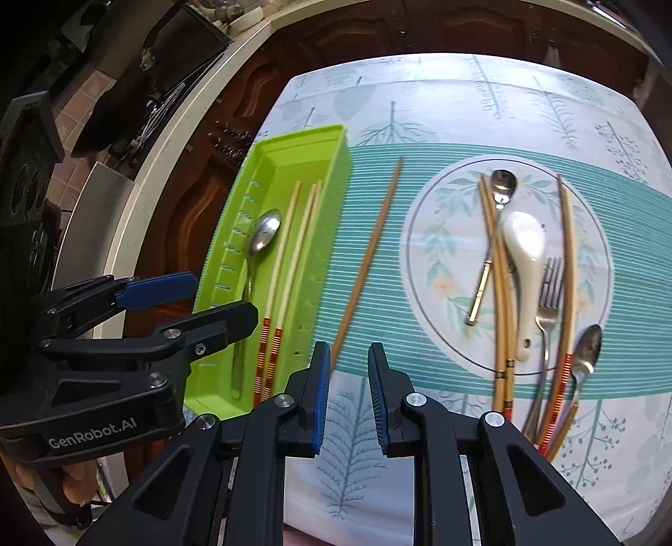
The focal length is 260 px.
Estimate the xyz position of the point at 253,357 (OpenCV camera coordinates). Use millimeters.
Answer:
(-92, 68, 235)

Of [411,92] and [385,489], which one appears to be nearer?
[385,489]

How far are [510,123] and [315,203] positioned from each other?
0.786ft

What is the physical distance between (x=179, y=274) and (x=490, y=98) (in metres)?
0.37

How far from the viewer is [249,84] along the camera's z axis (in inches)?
16.90

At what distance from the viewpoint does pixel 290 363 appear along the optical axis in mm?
190

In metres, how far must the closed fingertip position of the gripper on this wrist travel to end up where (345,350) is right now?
0.08

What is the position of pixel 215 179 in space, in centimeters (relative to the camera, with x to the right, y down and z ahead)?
(-25.6, -21.0, 41.9)

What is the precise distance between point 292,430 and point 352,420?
14.0 cm

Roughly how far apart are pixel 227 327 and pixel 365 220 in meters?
0.16

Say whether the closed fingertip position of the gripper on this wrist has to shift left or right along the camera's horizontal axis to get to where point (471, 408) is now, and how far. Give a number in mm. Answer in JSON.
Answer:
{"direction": "right", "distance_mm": 93}

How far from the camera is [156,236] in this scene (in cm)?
32.1

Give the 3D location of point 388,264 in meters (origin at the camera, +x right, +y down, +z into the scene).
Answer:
(0.035, -0.020, 0.213)

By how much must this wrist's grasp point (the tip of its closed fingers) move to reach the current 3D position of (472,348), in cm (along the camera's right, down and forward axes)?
(9.3, 0.9, 4.5)

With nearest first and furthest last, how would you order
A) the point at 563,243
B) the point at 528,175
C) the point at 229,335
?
the point at 229,335 < the point at 563,243 < the point at 528,175

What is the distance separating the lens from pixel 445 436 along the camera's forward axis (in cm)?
6.0

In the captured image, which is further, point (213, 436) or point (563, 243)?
point (563, 243)

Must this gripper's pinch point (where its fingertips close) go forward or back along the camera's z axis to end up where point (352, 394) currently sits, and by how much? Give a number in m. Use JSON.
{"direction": "forward", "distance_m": 0.068}

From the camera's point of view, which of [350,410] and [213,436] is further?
[350,410]

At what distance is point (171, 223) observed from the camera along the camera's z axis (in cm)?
34.7

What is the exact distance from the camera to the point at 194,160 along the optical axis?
360 millimetres

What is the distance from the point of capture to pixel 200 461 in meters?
0.05

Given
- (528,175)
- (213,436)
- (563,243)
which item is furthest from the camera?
(528,175)

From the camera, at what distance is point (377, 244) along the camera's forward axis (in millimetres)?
221

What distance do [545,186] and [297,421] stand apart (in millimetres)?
265

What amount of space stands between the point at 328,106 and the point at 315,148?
4.70 inches

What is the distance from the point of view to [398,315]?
0.658ft
